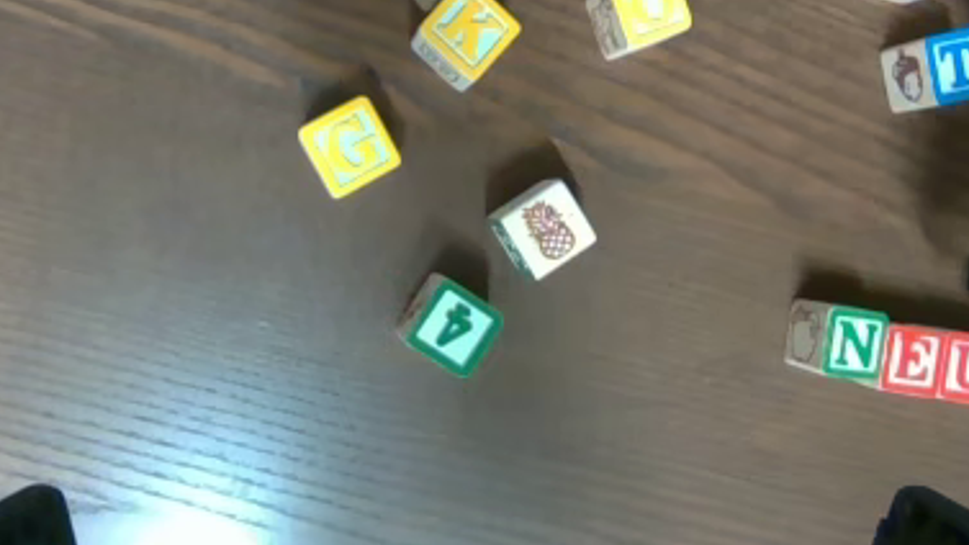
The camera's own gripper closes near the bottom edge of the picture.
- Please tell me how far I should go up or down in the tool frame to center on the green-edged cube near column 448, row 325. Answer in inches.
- Down by 4.0 in
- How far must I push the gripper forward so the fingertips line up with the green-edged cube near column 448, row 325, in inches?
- ~8.2 in
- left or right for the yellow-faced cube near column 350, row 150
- Left
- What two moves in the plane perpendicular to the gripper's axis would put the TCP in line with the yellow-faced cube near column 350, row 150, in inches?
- Left by 1.7 in; down by 1.4 in
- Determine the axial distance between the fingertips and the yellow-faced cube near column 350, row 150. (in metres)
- ~0.229 m
